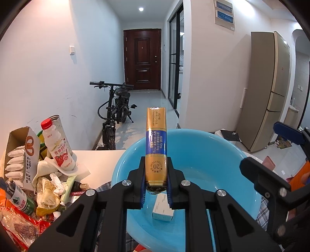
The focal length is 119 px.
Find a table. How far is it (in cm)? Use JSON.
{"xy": [100, 166], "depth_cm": 35.6}
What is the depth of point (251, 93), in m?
1.207
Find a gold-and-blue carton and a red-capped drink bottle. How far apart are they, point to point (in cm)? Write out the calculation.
Gold-and-blue carton: pixel (156, 143), depth ≈ 10.2 cm
Red-capped drink bottle: pixel (57, 147), depth ≈ 26.5 cm
Difference in the image plane ≈ 29.1 cm
Depth difference = 26.5 - 10.2 = 16.3 cm
Straight-line distance = √(difference in the image plane² + depth difference²) = √(29.1² + 16.3²) = 33.4 cm
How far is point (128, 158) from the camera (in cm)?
23.6
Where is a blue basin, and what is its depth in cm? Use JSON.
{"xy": [222, 154], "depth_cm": 27.3}
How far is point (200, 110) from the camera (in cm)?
147.8
